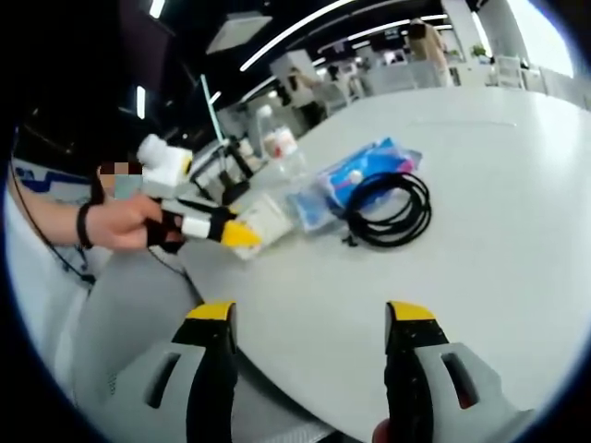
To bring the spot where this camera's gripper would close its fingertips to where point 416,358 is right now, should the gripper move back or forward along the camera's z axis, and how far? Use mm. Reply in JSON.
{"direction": "back", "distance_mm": 79}

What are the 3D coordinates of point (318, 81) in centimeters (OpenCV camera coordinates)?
(24.7, -237.2, 284.8)

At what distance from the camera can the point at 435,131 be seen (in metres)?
0.33

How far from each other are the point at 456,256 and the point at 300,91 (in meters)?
3.54

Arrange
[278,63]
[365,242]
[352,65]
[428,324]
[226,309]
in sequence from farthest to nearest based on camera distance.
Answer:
[278,63]
[352,65]
[365,242]
[226,309]
[428,324]

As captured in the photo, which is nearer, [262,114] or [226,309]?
[226,309]

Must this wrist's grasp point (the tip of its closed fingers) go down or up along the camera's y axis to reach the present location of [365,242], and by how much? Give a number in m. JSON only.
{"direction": "up", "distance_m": 0.027}

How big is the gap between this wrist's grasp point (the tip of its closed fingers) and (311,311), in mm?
59

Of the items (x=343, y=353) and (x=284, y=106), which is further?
(x=284, y=106)

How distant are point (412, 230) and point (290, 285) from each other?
146 millimetres

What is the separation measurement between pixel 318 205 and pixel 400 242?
0.14m

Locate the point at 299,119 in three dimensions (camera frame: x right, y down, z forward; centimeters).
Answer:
(-8.2, -181.7, 335.0)

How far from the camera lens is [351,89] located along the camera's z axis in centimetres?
255.3

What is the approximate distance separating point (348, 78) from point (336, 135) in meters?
2.78

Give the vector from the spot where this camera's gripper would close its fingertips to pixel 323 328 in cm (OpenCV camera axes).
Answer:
(0.6, 4.4, 2.7)

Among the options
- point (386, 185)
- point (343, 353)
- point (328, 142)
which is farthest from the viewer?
point (328, 142)

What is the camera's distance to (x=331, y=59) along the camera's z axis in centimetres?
265.2

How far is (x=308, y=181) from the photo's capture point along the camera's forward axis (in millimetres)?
394

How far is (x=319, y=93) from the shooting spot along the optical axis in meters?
2.70

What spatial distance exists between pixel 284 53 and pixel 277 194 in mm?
3838

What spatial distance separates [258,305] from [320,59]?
3922 millimetres

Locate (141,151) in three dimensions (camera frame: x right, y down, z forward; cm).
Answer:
(-19.5, -7.8, 16.6)

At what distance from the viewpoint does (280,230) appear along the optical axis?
0.25 metres

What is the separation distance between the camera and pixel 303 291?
7.75 inches

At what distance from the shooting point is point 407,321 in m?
0.07

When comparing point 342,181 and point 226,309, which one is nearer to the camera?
point 226,309

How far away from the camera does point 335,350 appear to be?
13.3cm
